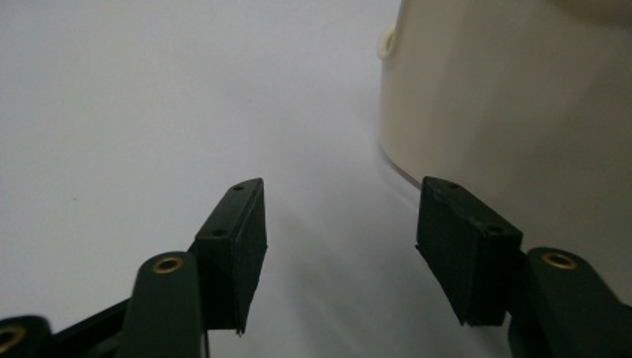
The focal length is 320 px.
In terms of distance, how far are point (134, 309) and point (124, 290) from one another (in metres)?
0.08

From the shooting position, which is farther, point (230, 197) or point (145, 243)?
point (145, 243)

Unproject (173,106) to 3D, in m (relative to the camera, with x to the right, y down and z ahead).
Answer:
(-0.074, -0.039, 0.170)

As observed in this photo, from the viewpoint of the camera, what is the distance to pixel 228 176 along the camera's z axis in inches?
5.67

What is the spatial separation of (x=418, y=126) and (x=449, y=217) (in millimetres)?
41

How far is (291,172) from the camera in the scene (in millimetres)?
144

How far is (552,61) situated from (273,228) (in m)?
0.10

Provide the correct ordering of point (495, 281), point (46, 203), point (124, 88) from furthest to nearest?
point (124, 88) > point (46, 203) > point (495, 281)

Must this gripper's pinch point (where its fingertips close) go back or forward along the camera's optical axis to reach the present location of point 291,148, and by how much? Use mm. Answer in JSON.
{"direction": "forward", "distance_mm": 40}

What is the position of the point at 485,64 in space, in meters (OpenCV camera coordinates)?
(0.042, -0.028, 0.078)

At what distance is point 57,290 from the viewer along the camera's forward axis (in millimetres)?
116

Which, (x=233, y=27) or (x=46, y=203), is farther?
(x=233, y=27)

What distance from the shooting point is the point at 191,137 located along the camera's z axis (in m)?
0.16

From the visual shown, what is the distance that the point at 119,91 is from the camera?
0.18 meters

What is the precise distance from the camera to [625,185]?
7.1 cm

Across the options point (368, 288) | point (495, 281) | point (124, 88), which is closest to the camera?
point (495, 281)

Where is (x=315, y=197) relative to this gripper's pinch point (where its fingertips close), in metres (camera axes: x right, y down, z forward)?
(-0.009, -0.001, 0.024)

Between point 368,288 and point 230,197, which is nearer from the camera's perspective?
point 230,197

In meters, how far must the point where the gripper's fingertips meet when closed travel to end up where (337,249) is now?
0.02

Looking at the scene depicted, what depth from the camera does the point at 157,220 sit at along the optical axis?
132mm

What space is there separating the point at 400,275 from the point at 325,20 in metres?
0.17

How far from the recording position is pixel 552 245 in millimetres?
82

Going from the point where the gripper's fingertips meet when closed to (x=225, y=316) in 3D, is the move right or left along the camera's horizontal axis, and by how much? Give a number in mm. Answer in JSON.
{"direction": "left", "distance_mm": 28}

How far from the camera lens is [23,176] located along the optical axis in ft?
0.48

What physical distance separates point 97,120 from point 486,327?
7.67 inches

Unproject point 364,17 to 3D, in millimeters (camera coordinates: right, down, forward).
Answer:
(33, -110, 216)

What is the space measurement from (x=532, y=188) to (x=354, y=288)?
0.211 ft
